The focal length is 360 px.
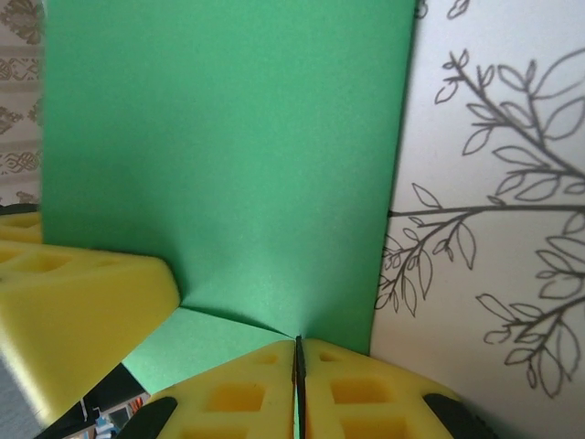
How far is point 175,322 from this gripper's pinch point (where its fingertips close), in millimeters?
42

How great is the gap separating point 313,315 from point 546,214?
5.4 cm

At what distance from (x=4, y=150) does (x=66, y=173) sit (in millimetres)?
613

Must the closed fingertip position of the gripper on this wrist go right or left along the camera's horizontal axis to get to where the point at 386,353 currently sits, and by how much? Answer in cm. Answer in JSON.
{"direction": "right", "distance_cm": 1.8}

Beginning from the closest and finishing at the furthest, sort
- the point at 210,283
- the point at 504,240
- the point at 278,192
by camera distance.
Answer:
the point at 504,240, the point at 278,192, the point at 210,283

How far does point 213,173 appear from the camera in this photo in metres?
0.09

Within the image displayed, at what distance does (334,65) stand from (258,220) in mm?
38

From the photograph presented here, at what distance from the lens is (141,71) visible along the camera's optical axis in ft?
0.29

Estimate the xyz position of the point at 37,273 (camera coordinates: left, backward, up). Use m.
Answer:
(0.058, -0.080, -0.012)

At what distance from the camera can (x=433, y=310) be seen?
0.205ft

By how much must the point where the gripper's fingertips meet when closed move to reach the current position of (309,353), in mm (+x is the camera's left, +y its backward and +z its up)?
(-2, 14, 6)

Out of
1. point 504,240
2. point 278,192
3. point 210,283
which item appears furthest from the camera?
point 210,283

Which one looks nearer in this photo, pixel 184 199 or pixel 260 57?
pixel 260 57

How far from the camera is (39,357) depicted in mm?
74

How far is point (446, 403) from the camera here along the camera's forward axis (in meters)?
0.06

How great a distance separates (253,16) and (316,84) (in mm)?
18

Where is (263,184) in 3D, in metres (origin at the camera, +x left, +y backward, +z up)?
(0.007, -0.078, 0.008)

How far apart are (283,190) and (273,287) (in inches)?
1.00

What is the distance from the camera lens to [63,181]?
4.20 inches

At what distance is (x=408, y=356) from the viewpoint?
7.0cm

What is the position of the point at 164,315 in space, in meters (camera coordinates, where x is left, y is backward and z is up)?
(0.035, -0.096, -0.026)

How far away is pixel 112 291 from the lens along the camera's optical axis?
8.5 cm

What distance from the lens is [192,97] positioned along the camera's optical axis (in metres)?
0.08

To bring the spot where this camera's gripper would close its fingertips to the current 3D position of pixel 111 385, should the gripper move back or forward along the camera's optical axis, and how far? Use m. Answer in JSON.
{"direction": "forward", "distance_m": 0.299}

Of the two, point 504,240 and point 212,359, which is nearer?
point 504,240
